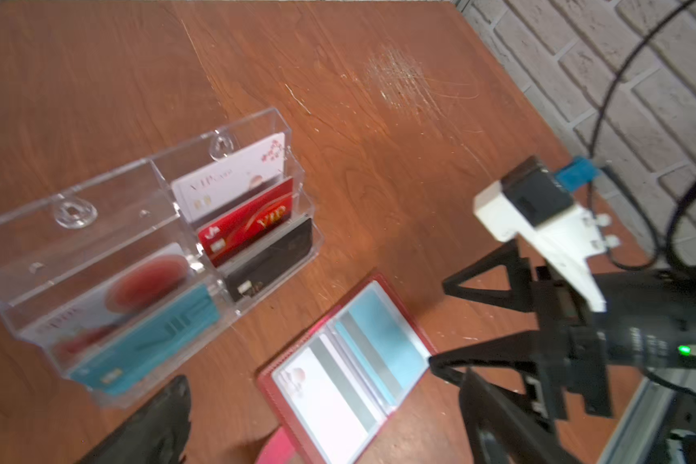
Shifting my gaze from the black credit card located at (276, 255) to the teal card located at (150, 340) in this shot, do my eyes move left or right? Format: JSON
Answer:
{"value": "left"}
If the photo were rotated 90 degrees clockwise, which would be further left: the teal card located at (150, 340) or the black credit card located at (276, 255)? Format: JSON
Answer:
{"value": "the teal card"}
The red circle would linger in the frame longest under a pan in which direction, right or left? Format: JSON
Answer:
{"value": "left"}
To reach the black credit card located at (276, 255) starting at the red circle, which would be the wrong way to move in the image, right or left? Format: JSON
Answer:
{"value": "left"}
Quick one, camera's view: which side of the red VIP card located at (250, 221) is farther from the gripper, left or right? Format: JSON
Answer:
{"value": "left"}
